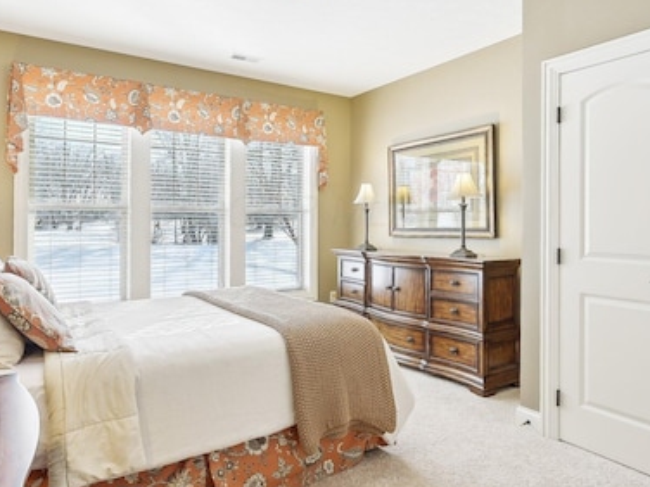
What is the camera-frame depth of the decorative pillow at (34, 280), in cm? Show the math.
Edge pixels: (4, 264), (57, 299)
Real size across the view: about 33.5 cm
Size in the image = sqrt((57 - 4)^2 + (299 - 264)^2) = 64 px
Focal length: about 480 px
Distance from the camera = focal length * real size / size in the image = 480 * 33.5 / 64 = 251.2 cm
